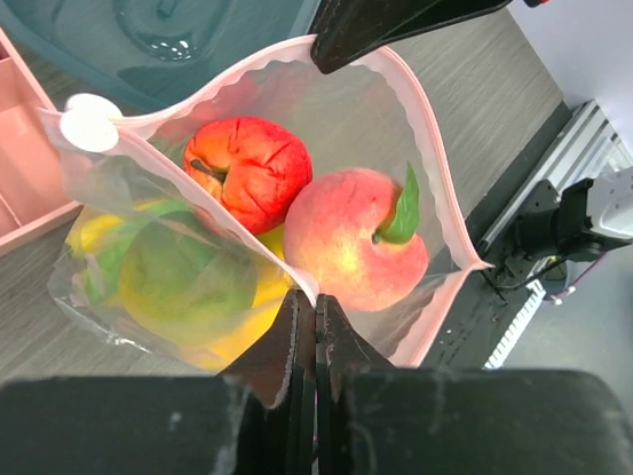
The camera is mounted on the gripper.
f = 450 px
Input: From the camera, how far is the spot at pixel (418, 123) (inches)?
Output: about 8.2 in
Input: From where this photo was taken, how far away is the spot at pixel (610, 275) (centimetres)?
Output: about 70.4 cm
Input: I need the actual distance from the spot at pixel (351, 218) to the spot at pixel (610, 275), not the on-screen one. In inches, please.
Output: about 26.9 in
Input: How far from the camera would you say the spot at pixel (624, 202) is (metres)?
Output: about 0.449 m
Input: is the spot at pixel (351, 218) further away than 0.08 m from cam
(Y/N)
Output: Y
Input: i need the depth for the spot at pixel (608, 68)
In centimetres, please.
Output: about 70.3 cm
